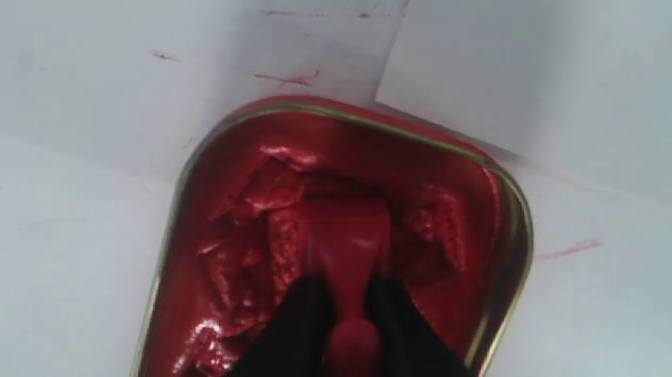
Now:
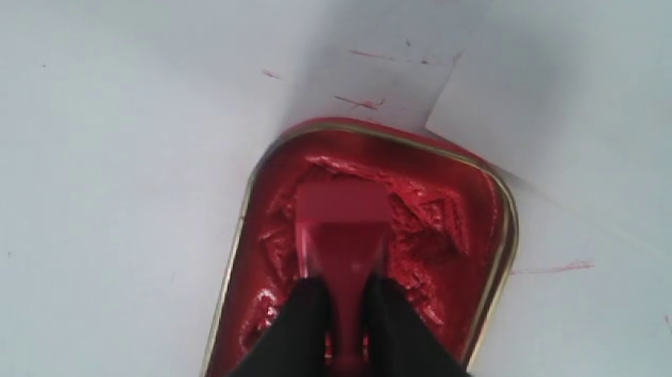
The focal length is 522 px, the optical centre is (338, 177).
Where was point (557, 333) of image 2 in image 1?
[583, 344]
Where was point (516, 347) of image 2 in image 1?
[533, 368]
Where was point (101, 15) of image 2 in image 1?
out of view
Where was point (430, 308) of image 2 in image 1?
hidden
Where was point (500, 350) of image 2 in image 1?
[513, 375]
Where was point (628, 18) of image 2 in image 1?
out of view
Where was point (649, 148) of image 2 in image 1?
out of view
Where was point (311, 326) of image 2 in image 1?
on the gripper
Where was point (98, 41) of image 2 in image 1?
out of view
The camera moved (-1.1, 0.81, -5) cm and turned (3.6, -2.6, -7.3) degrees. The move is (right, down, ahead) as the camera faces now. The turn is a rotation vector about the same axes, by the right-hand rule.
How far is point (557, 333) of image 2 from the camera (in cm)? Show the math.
Same point in image 1: (583, 344)
Lens distortion: small
Without the rotation = (583, 344) rotated by (-3.6, 2.6, 7.3) degrees = (592, 418)
Shift in y = 418 - 333 = 85 px
Pixels from centre = 418 - 177 = 241 px
Depth = (focal length * move down - pixels from centre * move ahead) / shift = (522 * 0.81 - 241 * (-5)) / 85 = (422.82 - (-1205)) / 85 = 1627.82 / 85 = 19.2 cm
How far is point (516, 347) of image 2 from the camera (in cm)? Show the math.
Same point in image 1: (533, 368)
Lens distortion: small
Without the rotation = (533, 368) rotated by (-3.6, 2.6, 7.3) degrees = (537, 436)
Shift in y = 436 - 347 = 89 px
Pixels from centre = 436 - 177 = 259 px
Depth = (focal length * move down - pixels from centre * move ahead) / shift = (522 * 0.81 - 259 * (-5)) / 89 = (422.82 - (-1295)) / 89 = 1717.82 / 89 = 19.3 cm
